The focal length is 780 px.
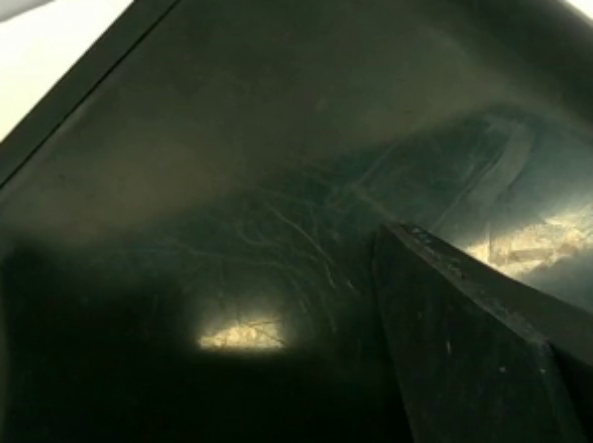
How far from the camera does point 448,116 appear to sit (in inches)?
6.34

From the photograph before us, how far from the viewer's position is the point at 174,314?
0.530ft

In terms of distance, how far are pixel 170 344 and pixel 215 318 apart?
0.036ft

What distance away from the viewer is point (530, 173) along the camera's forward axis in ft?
0.519

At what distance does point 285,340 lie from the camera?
0.158m

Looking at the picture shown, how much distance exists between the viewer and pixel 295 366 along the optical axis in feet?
0.517

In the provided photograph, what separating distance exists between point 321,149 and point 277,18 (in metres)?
0.031

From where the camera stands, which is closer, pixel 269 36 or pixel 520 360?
pixel 520 360

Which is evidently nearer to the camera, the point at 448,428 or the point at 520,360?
the point at 520,360

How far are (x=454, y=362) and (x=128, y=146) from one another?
85mm

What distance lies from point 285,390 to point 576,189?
68 mm

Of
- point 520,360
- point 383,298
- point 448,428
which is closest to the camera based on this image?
point 520,360

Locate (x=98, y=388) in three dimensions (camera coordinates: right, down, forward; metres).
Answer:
(-0.041, 0.035, 0.161)

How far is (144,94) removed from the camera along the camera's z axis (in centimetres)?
16.8

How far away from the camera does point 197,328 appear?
161 mm

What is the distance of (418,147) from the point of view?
0.527 ft

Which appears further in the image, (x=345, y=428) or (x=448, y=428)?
(x=345, y=428)

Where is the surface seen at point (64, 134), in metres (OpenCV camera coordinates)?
(-0.052, -0.020, 0.169)

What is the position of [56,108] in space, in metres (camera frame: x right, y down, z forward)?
(-0.054, -0.026, 0.171)

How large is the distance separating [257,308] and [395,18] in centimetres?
6.7

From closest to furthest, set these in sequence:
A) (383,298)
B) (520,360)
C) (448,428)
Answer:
1. (520,360)
2. (448,428)
3. (383,298)

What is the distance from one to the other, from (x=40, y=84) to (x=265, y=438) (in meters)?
0.253

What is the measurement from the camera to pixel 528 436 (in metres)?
0.094
